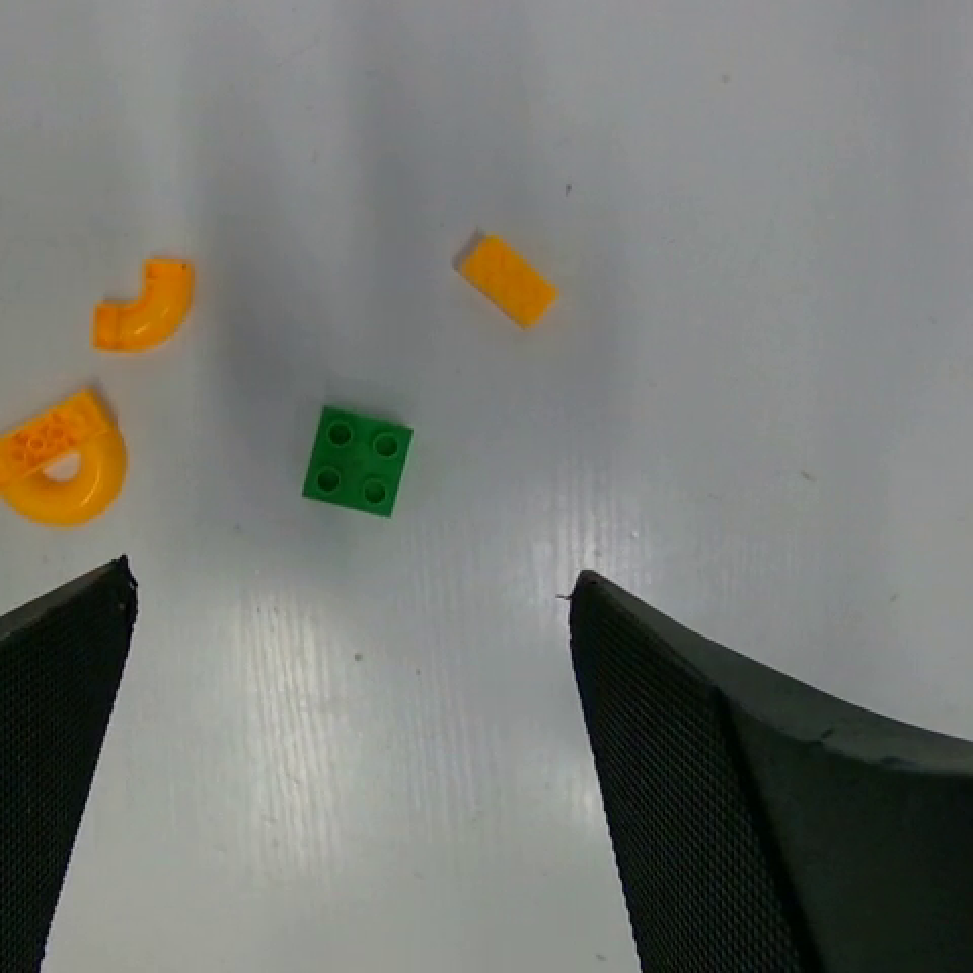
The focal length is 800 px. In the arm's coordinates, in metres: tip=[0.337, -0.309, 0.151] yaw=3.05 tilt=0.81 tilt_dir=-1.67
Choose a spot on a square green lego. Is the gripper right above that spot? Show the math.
Square green lego: pixel (357, 459)
Spot straight below the gripper: (361, 514)
Offset right in the image ≈ -0.001 m
Offset up in the image ≈ 0.020 m
Image right, in the arm's axes = (cos(yaw), sin(yaw)) = (cos(3.05), sin(3.05)) = (-0.996, 0.091)
Image up, in the arm's axes = (-sin(yaw), cos(yaw)) = (-0.091, -0.996)
Move = offset right * image right + offset up * image up = -0.001 * (-0.996, 0.091) + 0.020 * (-0.091, -0.996) = (-0.001, -0.020) m
Target = tip + move = (0.337, -0.309) + (-0.001, -0.020) = (0.336, -0.329) m
Length of the move = sqrt((-0.001)^2 + (-0.020)^2) = 0.02002 m
Lined up (within 0.02 m)? 0.02002 >= 0.02, so no
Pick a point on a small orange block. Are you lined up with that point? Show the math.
Small orange block: pixel (507, 276)
Spot straight below the gripper: (361, 514)
Offset right in the image ≈ 0.049 m
Offset up in the image ≈ 0.085 m
Image right, in the arm's axes = (cos(yaw), sin(yaw)) = (cos(3.05), sin(3.05)) = (-0.996, 0.091)
Image up, in the arm's axes = (-sin(yaw), cos(yaw)) = (-0.091, -0.996)
Move = offset right * image right + offset up * image up = 0.049 * (-0.996, 0.091) + 0.085 * (-0.091, -0.996) = (-0.057, -0.080) m
Target = tip + move = (0.337, -0.309) + (-0.057, -0.080) = (0.280, -0.389) m
Length of the move = sqrt((-0.057)^2 + (-0.080)^2) = 0.098 m
Lined up (within 0.02 m)? 0.098 >= 0.02, so no
